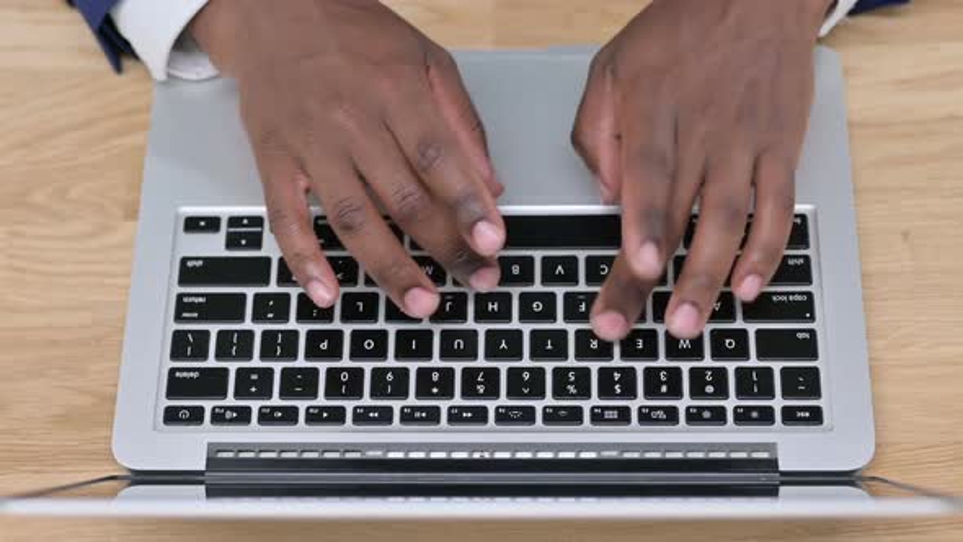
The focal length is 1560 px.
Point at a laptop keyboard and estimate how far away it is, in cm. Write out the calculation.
Position in the image: (477, 342)
Edges: (168, 332), (820, 356)
Span in the image = √((820 - 168)² + (356 - 332)²) = 652 px
Real span ≈ 27.1 cm
Depth = focal length × real span / span in the image = 1560 × 27.1 / 652 = 64.8 cm
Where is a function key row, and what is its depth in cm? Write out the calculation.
Position in the image: (492, 415)
Edges: (164, 415), (820, 415)
Span in the image = 820 - 164 = 656 px
Real span ≈ 26.9 cm
Depth = focal length × real span / span in the image = 1560 × 26.9 / 656 = 64.0 cm
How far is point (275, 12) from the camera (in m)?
0.699
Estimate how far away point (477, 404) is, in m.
0.643
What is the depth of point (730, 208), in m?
0.650
